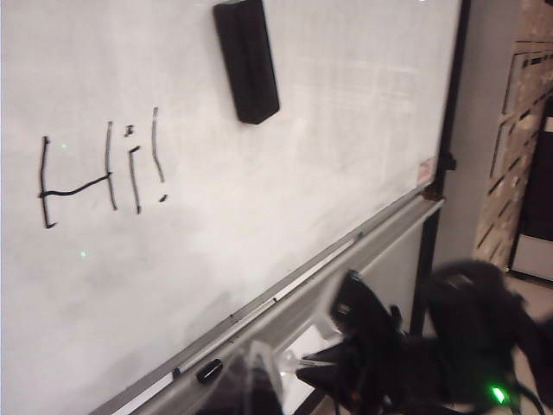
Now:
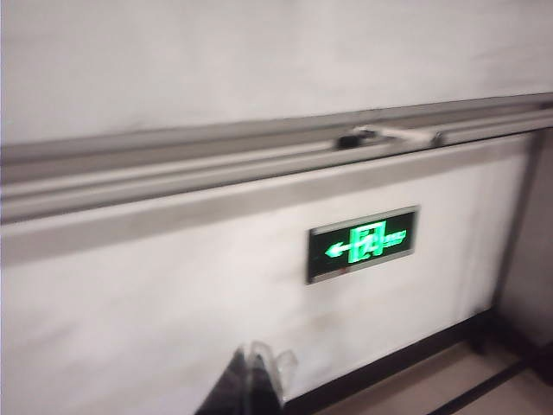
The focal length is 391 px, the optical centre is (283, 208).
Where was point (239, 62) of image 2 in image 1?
[70, 378]
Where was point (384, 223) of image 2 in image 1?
hidden
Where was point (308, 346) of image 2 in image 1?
out of view
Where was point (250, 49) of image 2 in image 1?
[81, 360]
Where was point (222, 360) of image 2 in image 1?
out of view
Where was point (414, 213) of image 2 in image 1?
hidden
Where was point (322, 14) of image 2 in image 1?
[159, 284]
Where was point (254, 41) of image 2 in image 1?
[85, 350]
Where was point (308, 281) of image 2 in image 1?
out of view
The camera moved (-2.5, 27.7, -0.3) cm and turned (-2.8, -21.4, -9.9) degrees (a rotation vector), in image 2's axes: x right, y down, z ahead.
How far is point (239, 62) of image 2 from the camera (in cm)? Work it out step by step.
Match in image 1: (70, 378)
Lens distortion: small
Without the rotation = (70, 378) rotated by (2.8, 21.4, 9.9) degrees = (215, 314)
Shift in y = 314 − 62 = 252 px
Pixels from centre = 314 − 208 = 106 px
Depth = (focal length × move down − pixels from centre × move ahead) / shift = (391 × 27.7 − 106 × (-0.3)) / 252 = (10830.7 − (-31.8)) / 252 = 10862.5 / 252 = 43.1 cm
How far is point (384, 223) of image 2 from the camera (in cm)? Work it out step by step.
Match in image 1: hidden, so can't triangulate
Depth by eye ≈ 103.2 cm
